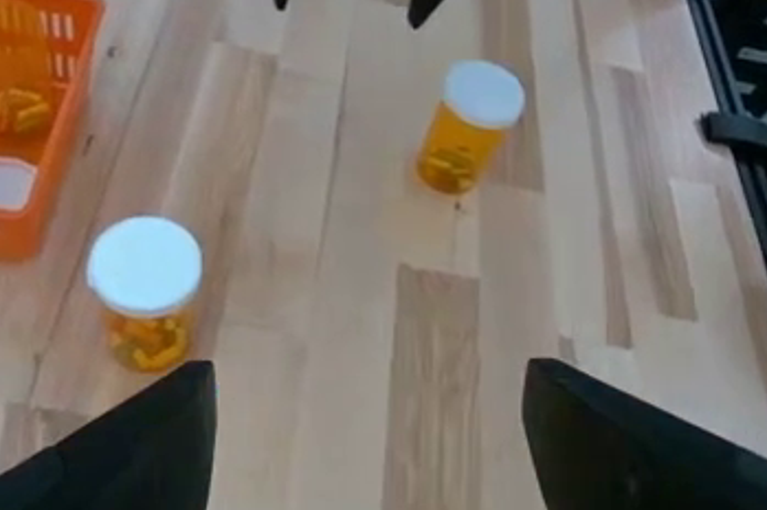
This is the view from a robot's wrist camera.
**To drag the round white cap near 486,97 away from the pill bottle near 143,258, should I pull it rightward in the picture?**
yes

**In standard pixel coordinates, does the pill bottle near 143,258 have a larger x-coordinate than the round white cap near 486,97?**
no

